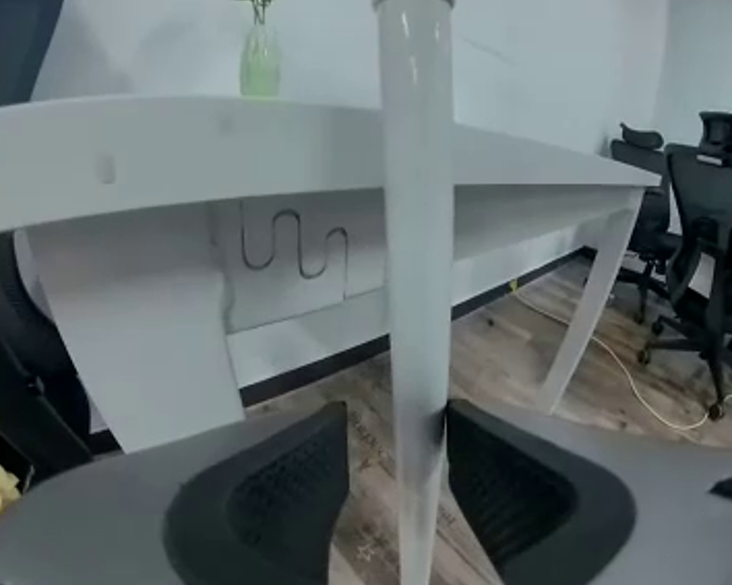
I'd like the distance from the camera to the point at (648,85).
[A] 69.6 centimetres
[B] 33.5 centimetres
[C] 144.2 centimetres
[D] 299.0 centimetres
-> C
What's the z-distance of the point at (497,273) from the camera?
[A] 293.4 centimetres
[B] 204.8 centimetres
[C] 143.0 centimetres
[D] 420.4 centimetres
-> C
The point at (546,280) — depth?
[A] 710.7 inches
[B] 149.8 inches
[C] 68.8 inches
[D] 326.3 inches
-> C
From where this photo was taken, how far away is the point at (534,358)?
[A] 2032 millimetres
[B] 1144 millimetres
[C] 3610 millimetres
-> B
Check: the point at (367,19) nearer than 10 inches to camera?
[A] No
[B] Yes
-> A
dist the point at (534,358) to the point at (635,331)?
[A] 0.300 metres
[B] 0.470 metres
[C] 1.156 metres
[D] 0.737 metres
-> D
